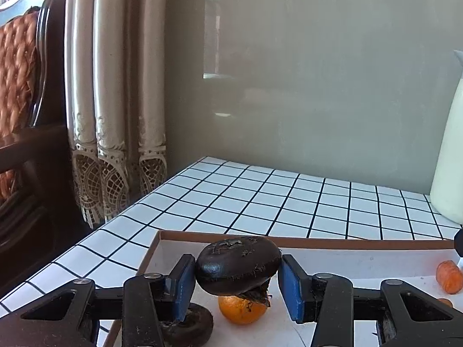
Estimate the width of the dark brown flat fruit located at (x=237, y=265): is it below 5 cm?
Yes
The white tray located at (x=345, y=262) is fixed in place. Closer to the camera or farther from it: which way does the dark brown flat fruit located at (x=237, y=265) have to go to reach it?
farther
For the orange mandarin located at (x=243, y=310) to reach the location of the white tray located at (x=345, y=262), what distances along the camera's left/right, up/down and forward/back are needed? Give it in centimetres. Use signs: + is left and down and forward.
-9.8, -2.1, +5.6
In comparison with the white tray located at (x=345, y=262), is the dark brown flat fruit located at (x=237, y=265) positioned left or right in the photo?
left
